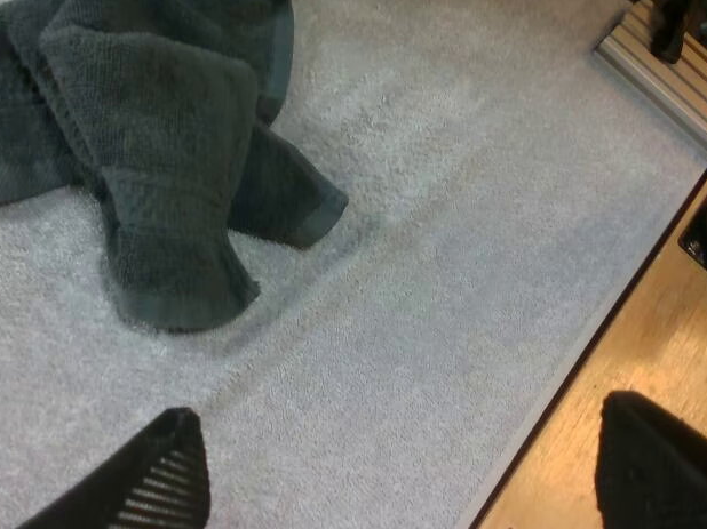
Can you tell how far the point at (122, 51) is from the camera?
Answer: 32.2cm
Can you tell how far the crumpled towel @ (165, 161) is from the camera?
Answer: 32.9cm
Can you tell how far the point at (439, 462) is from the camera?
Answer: 36.1cm
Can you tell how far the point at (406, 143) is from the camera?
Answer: 43.5cm
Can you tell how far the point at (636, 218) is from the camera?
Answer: 46.8cm
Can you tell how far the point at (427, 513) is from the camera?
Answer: 34.9cm
